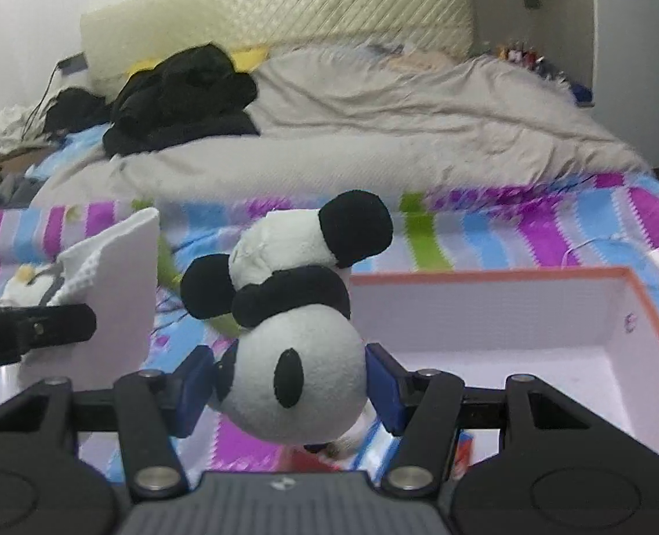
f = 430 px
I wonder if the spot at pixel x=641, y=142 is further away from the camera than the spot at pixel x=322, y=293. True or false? true
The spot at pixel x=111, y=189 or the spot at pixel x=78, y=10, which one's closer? spot at pixel x=111, y=189
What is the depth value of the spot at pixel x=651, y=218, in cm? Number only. 57.6
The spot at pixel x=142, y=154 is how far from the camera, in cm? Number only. 95.7
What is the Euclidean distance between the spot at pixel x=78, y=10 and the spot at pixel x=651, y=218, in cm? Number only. 230.8
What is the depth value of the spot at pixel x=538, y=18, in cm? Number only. 168.8
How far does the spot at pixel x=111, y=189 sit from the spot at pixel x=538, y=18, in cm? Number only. 205.0
